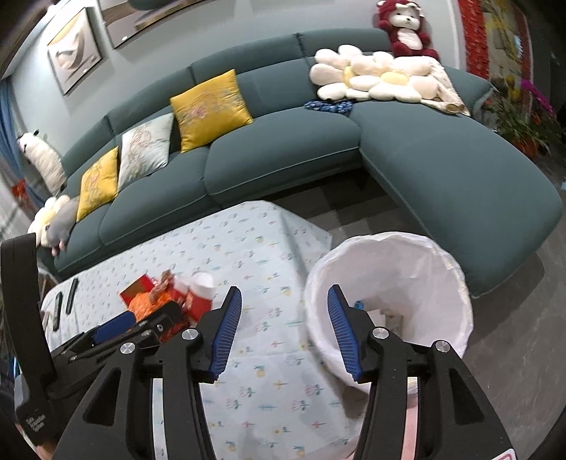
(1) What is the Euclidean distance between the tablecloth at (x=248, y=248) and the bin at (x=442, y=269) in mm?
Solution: 366
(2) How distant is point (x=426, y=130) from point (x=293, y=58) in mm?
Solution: 984
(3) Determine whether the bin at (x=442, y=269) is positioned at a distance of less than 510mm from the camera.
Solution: yes
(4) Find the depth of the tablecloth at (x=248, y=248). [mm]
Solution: 437
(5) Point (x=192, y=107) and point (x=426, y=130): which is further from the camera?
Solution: point (x=192, y=107)
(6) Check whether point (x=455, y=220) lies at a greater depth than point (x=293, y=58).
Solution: no
